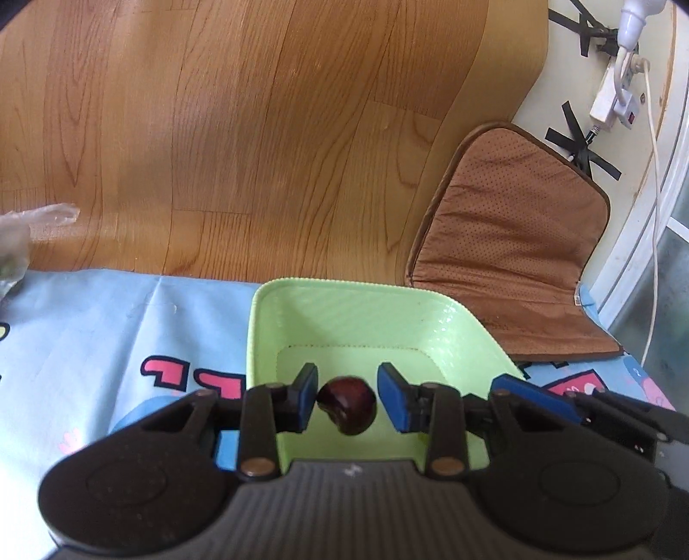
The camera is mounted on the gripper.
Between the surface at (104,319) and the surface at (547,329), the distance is 487 millimetres.
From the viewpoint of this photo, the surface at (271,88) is 240 millimetres away.
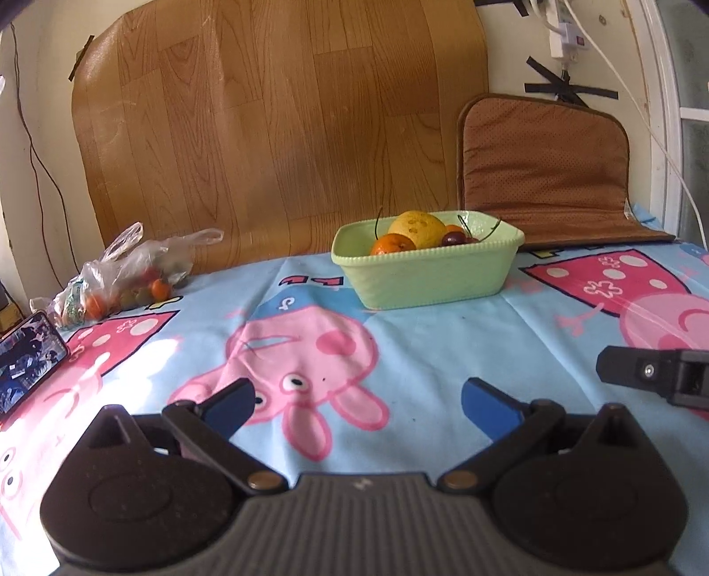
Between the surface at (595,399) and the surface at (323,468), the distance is 157 millimetres.
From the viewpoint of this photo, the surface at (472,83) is 414 millimetres away.
